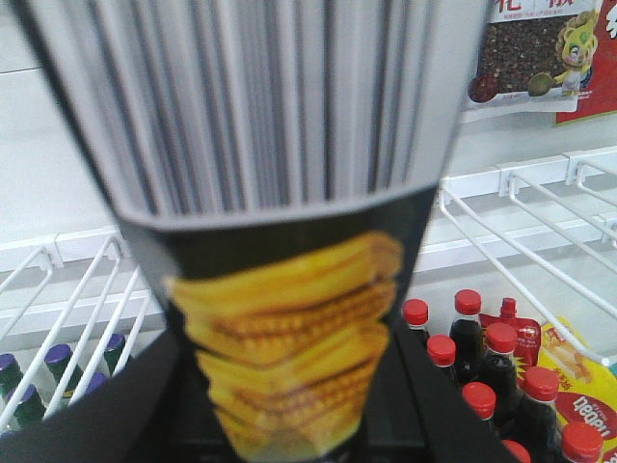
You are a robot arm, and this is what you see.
- the spot at (x=483, y=308) camera depth: 683 mm
- greater camera distance (the spot at (x=566, y=85), the spot at (x=525, y=328)): the spot at (x=525, y=328)
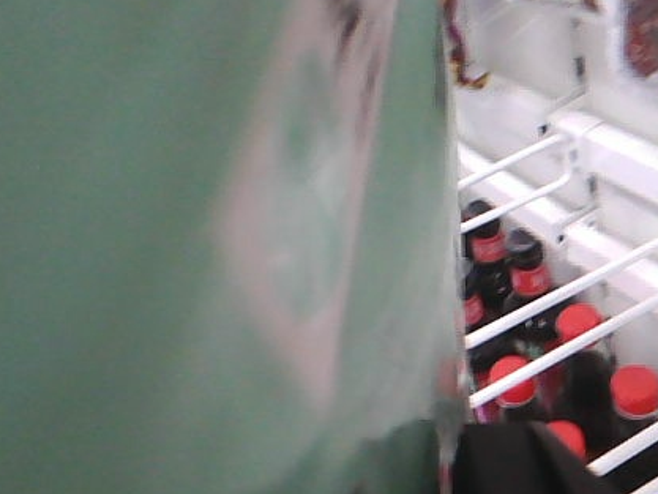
- the spot at (x=267, y=392) camera depth: 67 mm
- greater camera distance (the spot at (x=305, y=461), the spot at (x=510, y=81)): the spot at (x=510, y=81)
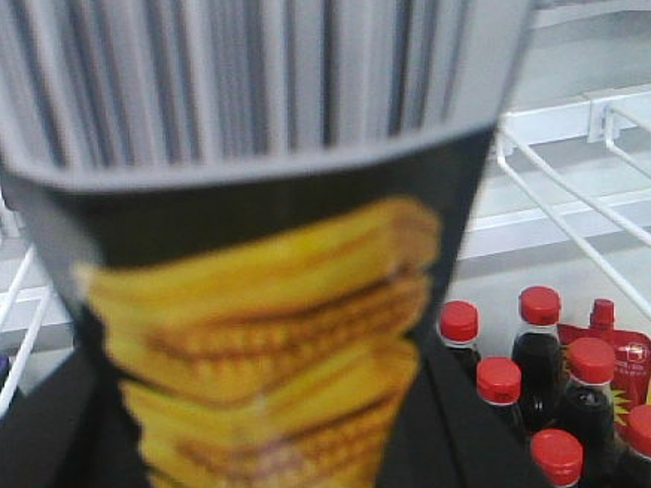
- the spot at (x=374, y=246) camera depth: 62 mm
- greater camera distance (the spot at (x=245, y=299), the spot at (x=636, y=475)): the spot at (x=636, y=475)
